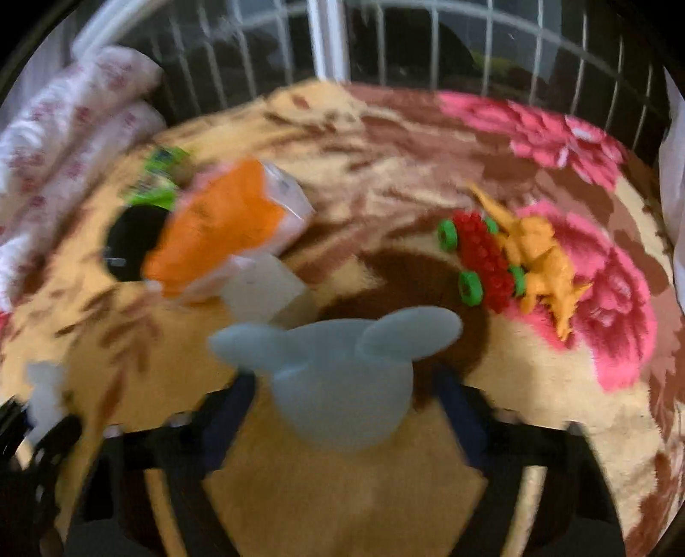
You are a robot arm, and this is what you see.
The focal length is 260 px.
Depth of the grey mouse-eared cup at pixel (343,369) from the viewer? 80 mm
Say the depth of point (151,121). 391 mm
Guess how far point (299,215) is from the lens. 151 mm
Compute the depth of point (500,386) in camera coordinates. 111 mm
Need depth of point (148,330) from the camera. 144 mm
